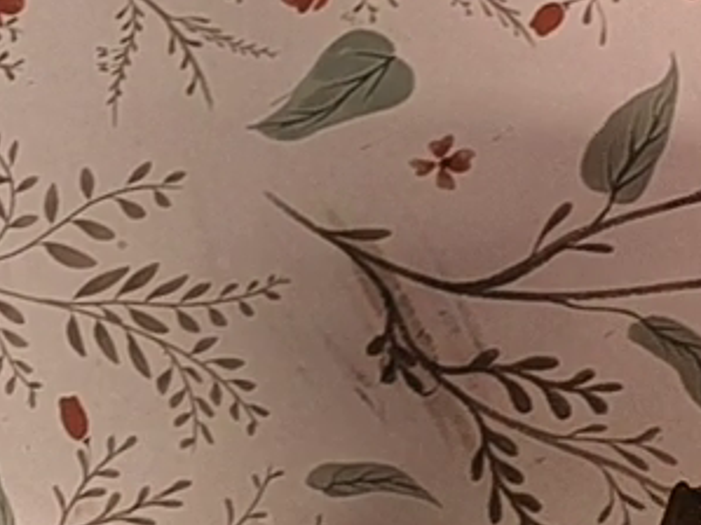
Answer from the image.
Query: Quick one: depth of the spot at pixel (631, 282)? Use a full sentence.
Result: Judging by eye, the spot at pixel (631, 282) is 14.7 cm from the camera.
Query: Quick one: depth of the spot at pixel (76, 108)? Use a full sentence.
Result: Judging by eye, the spot at pixel (76, 108) is 17.0 cm from the camera.
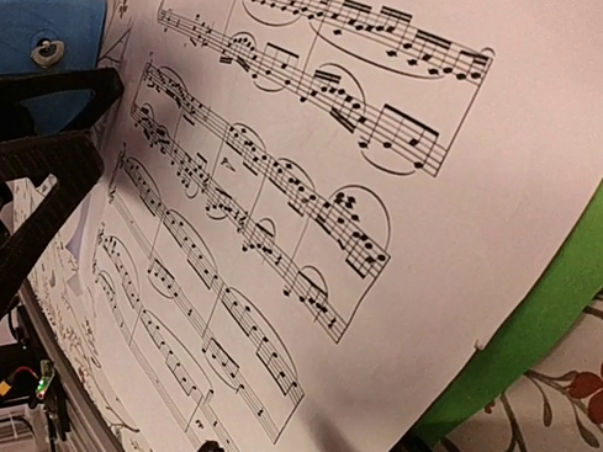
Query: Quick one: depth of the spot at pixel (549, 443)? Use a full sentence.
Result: Judging by eye, the spot at pixel (549, 443) is 6.8 cm from the camera.
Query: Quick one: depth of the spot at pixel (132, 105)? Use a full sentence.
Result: Judging by eye, the spot at pixel (132, 105) is 18.4 cm from the camera.
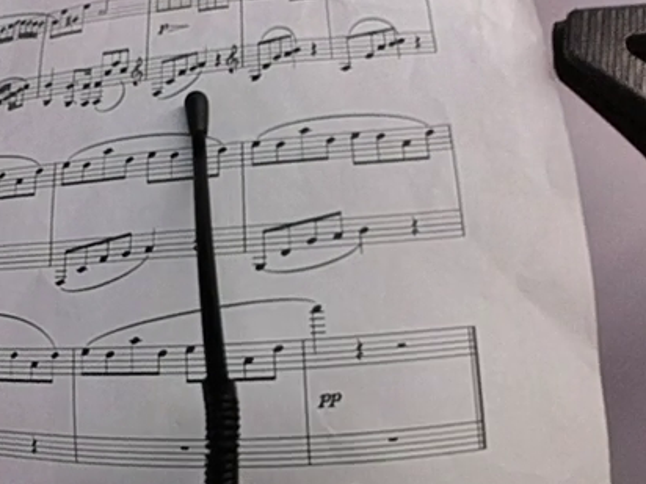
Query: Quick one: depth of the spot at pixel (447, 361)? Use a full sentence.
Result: Judging by eye, the spot at pixel (447, 361) is 11.6 cm from the camera.
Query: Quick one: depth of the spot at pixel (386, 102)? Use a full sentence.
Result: Judging by eye, the spot at pixel (386, 102) is 12.9 cm from the camera.
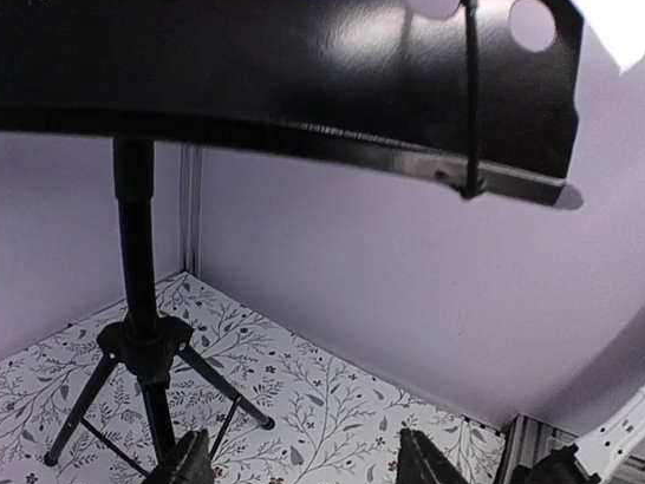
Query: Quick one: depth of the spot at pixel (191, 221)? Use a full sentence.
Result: Judging by eye, the spot at pixel (191, 221) is 80.5 cm from the camera.
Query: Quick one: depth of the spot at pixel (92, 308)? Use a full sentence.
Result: Judging by eye, the spot at pixel (92, 308) is 66.0 cm from the camera.
